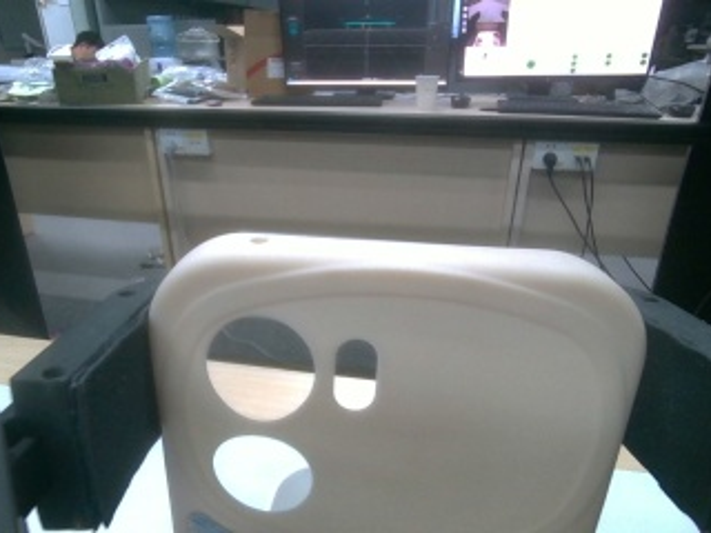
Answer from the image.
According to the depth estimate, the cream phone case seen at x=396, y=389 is 0.08 m from the camera.
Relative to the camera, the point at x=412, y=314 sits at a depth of 0.07 m.
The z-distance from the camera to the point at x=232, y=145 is 1.58 m.
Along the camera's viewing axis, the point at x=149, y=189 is 1.70 m out.
